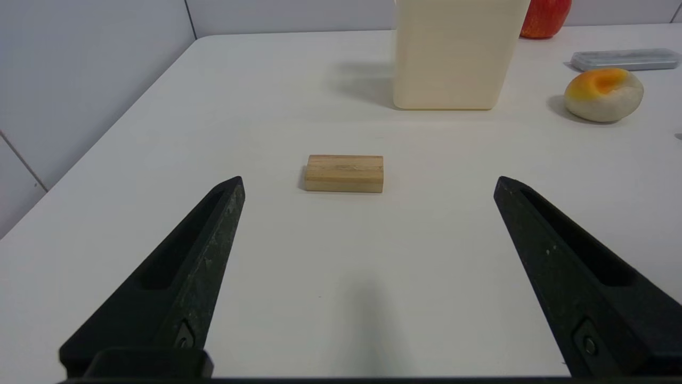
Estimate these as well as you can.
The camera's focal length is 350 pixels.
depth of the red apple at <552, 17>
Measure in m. 0.497 m.
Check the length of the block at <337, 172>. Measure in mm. 62 mm.
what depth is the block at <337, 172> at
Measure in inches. 10.8 in.
